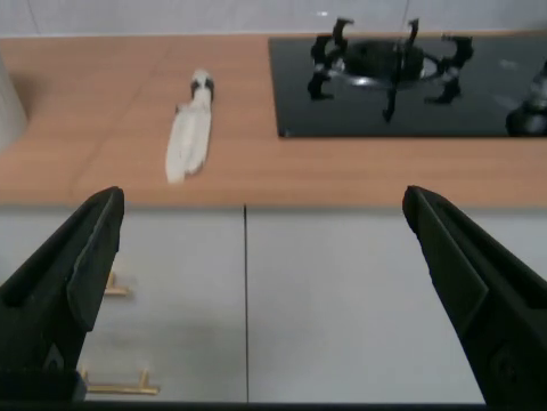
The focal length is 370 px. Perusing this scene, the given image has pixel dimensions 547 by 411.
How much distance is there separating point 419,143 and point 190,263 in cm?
28.1

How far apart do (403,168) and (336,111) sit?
4.98 inches

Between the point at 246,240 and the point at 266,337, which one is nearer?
the point at 246,240

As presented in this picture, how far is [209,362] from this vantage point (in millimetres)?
566

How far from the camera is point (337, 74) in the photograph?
0.553 metres

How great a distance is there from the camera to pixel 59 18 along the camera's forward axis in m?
0.755

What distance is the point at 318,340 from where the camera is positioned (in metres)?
0.537

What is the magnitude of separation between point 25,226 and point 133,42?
0.498m

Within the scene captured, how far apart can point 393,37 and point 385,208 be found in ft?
1.748

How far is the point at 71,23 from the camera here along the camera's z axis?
2.496 feet

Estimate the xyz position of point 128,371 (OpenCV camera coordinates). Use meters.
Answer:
(-0.235, 0.269, 0.577)

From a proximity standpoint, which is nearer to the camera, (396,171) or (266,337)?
(396,171)

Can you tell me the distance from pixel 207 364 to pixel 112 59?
54.1 centimetres

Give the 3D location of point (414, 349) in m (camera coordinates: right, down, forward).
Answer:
(0.206, 0.212, 0.563)

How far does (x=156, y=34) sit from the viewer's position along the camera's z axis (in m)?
0.767

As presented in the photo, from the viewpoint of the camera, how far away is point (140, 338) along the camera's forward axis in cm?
51.5

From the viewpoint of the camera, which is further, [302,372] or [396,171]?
[302,372]

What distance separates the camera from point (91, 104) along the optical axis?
475 millimetres

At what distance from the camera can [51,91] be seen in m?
0.505

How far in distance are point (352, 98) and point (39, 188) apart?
0.378 metres

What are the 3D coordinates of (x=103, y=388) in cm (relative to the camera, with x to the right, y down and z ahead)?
(-28.4, 30.6, 59.1)
